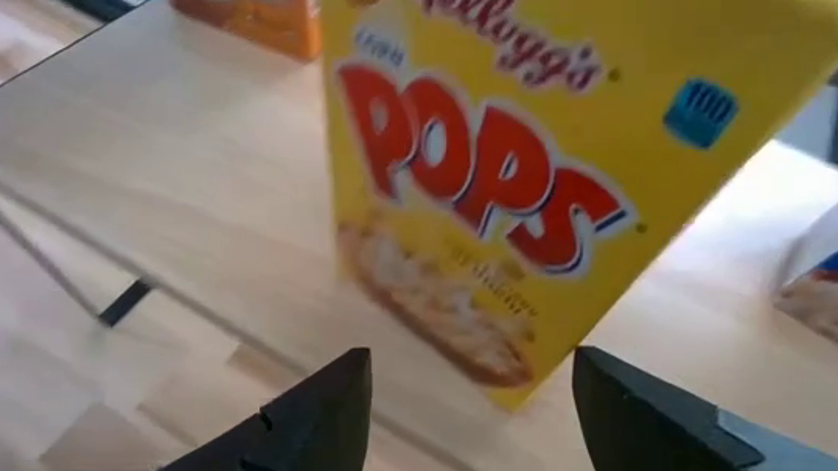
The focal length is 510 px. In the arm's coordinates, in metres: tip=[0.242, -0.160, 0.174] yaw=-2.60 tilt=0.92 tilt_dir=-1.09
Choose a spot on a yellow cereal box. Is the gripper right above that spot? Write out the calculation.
Yellow cereal box: at (548, 123)
Where the gripper would land: (456, 422)
Error right in the picture ~ 0.003 m
Error up in the picture ~ 0.017 m
Picture right, in the arm's axes = (cos(yaw), sin(yaw)) = (cos(-2.60), sin(-2.60)) = (-0.857, -0.516)
Picture up, in the arm's axes = (-sin(yaw), cos(yaw)) = (0.516, -0.857)
Move = error right * picture right + error up * picture up = 0.003 * (-0.857, -0.516) + 0.017 * (0.516, -0.857) = (0.006, -0.016) m
Target = tip + move = (0.242, -0.160) + (0.006, -0.016) = (0.248, -0.176) m
Length of the move = sqrt(0.006**2 + (-0.016)**2) = 0.017 m
Lined up (within 0.02 m)? 0.017 < 0.02, so yes
